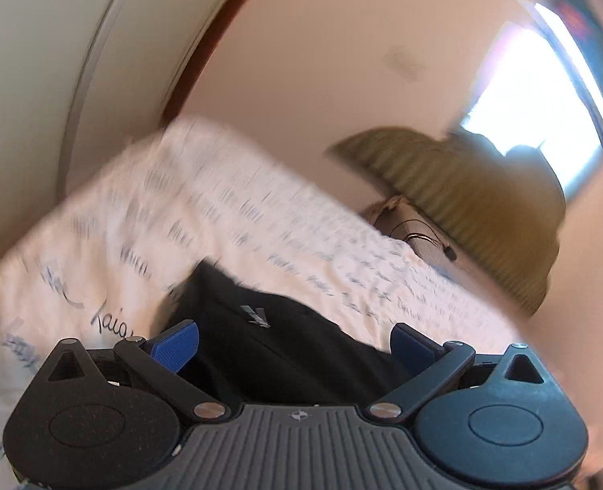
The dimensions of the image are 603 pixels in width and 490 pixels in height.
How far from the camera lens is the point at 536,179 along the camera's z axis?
1290 millimetres

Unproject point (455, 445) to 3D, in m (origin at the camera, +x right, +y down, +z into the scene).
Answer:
(0.032, 0.040, 0.045)

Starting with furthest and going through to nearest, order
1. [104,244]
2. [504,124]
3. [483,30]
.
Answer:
[504,124], [483,30], [104,244]

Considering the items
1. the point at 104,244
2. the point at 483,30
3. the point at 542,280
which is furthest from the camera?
the point at 542,280

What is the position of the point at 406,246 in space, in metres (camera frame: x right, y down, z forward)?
(0.266, 0.003, 0.731)

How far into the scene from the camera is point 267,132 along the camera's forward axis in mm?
1322

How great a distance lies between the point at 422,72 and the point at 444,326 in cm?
112.8

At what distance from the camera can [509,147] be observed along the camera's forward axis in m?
1.240

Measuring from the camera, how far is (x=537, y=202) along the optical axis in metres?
1.364

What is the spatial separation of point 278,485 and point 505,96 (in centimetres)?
171.5

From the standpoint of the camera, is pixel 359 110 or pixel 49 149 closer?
pixel 49 149

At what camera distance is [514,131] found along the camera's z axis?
4.028 ft

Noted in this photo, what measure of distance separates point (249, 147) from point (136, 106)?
27.19 inches

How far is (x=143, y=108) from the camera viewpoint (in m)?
0.970

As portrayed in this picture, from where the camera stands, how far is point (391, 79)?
1.149m

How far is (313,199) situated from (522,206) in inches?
59.61

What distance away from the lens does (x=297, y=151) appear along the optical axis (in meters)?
1.370

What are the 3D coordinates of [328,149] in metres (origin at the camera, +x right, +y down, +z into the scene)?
(0.128, -0.446, 1.352)

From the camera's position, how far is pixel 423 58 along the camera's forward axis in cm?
107.6

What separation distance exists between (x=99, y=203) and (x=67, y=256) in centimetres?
7.7

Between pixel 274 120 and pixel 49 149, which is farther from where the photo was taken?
pixel 274 120

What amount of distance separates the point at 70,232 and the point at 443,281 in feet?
2.679

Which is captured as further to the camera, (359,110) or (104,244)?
(359,110)
